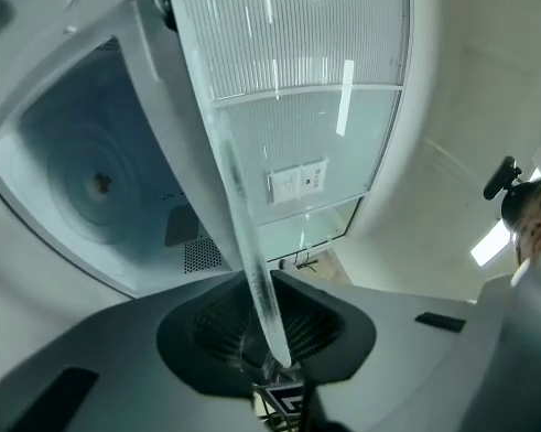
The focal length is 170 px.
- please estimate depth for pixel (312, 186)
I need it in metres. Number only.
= 1.31
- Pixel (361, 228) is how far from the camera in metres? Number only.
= 2.27
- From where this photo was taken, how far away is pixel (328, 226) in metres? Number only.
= 2.00
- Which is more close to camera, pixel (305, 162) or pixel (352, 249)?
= pixel (305, 162)
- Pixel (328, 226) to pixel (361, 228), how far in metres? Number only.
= 0.66
